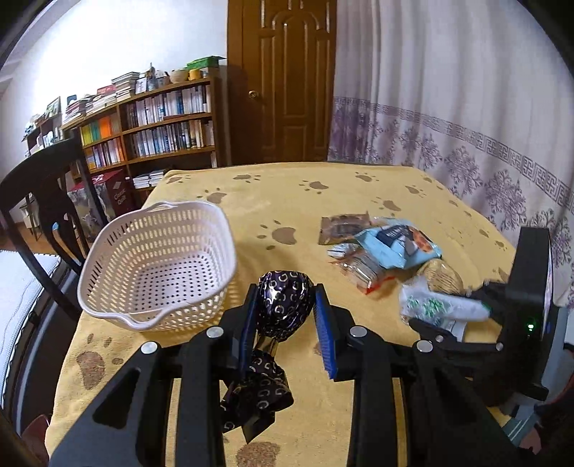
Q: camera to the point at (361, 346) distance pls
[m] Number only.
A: 0.068
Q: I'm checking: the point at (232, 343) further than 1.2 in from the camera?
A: Yes
